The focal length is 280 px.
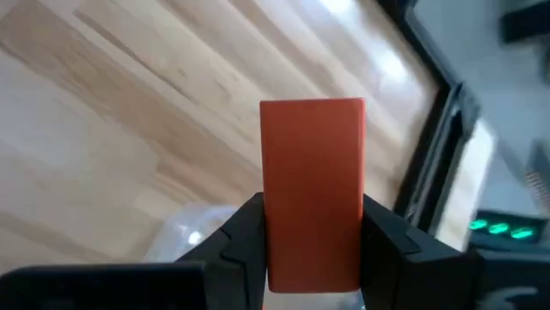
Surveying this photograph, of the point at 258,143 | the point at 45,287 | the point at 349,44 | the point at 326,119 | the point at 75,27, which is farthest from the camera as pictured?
the point at 349,44

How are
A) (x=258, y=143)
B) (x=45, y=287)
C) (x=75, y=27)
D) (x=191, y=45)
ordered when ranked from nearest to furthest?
(x=45, y=287), (x=75, y=27), (x=191, y=45), (x=258, y=143)

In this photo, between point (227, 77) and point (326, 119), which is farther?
point (227, 77)

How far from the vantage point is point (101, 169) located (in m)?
0.19

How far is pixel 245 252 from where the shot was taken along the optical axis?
0.07 metres

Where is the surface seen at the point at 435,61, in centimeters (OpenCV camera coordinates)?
(22.4, -13.0, 38.7)

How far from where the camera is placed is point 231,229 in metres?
0.07

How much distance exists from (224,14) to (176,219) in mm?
173

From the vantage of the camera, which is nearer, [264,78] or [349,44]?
[264,78]

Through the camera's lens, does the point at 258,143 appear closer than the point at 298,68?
Yes

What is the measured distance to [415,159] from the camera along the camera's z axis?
1.240 feet

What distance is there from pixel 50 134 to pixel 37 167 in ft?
0.07

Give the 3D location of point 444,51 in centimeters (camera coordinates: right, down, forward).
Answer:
(24.5, -14.9, 40.1)

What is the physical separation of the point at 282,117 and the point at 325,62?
24.4 centimetres

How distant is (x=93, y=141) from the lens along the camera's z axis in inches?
7.55

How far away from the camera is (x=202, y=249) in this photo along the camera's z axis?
0.07 metres

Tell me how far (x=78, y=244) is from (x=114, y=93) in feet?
0.34

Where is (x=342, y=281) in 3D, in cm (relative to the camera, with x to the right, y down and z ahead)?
(2.0, 3.8, 8.4)

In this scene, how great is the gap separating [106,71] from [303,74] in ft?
0.56

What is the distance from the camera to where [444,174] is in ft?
1.28

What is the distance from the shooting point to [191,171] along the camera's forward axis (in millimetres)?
225

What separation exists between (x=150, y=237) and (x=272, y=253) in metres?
0.16

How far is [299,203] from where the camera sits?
0.263ft
